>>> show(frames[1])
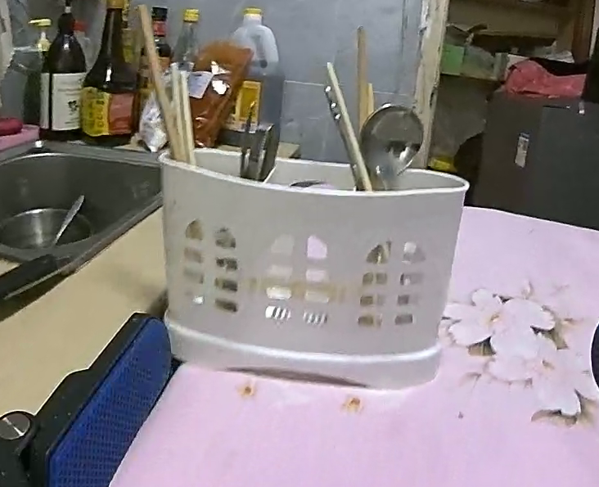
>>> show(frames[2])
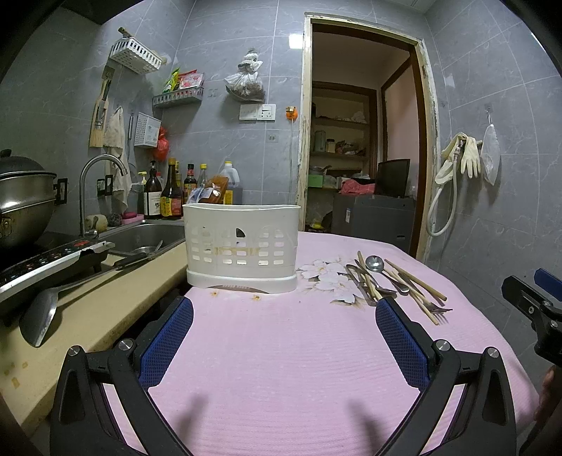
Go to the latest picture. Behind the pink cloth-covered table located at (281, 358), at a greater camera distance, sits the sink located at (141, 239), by fifty-six centimetres.
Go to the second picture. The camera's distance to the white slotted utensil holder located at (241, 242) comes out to thirty-one centimetres.
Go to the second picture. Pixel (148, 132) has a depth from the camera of seventy-five centimetres.
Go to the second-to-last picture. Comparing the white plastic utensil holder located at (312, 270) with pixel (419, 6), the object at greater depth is pixel (419, 6).
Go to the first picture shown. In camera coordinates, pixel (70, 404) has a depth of eight centimetres.
